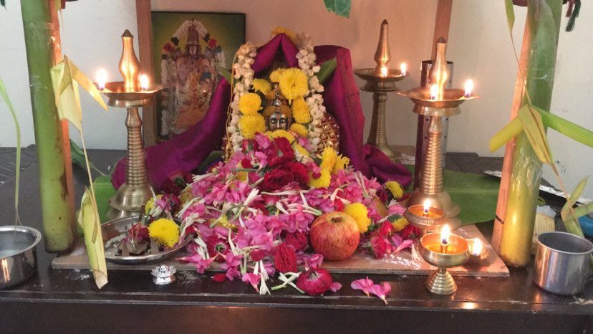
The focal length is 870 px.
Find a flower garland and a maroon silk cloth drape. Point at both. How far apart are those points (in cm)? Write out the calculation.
Flower garland: at (251, 82), depth: about 126.3 cm
Maroon silk cloth drape: at (215, 122), depth: about 132.8 cm
Offset across the image: about 8.0 cm
Depth offset = 132.8 - 126.3 = 6.5 cm
Total distance = sqrt(offset across the image^2 + depth offset^2) = sqrt(8.0^2 + 6.5^2) = 10.3 cm
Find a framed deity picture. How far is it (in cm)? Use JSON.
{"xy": [190, 64], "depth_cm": 151.4}
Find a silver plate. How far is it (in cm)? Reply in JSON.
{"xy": [122, 228], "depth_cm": 118.5}
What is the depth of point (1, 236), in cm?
111.5
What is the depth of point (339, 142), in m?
1.33
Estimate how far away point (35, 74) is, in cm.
106.9
